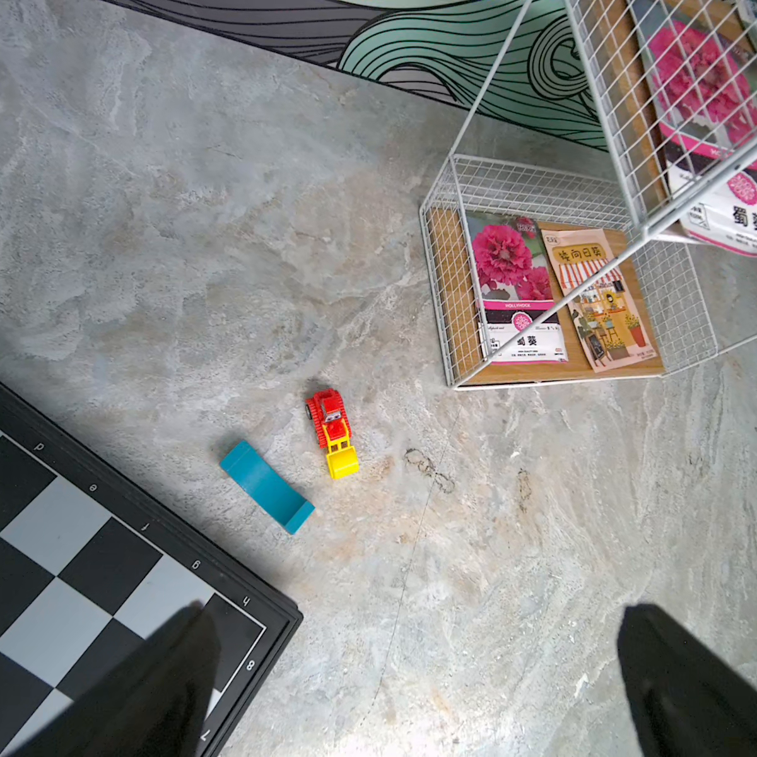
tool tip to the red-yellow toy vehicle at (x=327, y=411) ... 26.9 centimeters
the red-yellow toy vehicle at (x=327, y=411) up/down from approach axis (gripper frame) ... down 8.8 centimeters
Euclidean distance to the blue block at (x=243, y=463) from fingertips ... 27.1 centimeters
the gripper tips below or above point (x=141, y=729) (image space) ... above
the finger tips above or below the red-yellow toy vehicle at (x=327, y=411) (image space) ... below
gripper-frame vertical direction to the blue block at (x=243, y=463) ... down
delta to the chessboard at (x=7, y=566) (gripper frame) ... left 24.2 centimeters / down 11.3 centimeters / forward 11.6 centimeters
